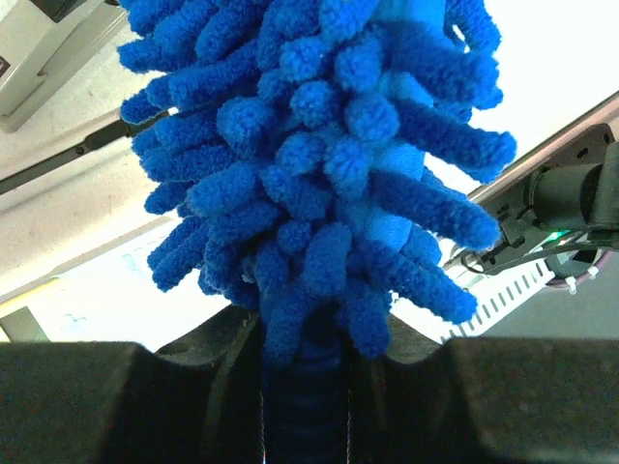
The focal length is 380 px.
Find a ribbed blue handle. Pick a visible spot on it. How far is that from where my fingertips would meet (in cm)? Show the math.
Where the fingertips would meet: at (305, 277), depth ≈ 14.9 cm
Ribbed blue handle: at (306, 393), depth ≈ 9.0 cm
Forward = object depth - fingertip depth = 9.0 - 14.9 = -5.9 cm
Right of the fingertips ≈ 0.1 cm
Down from the fingertips ≈ 2.1 cm
Straight-line distance = sqrt(forward^2 + right^2 + down^2) = sqrt((-5.9)^2 + 0.1^2 + 2.1^2) = 6.3 cm
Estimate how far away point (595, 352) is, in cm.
3.4
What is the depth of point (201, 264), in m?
0.099
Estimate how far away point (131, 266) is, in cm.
29.3
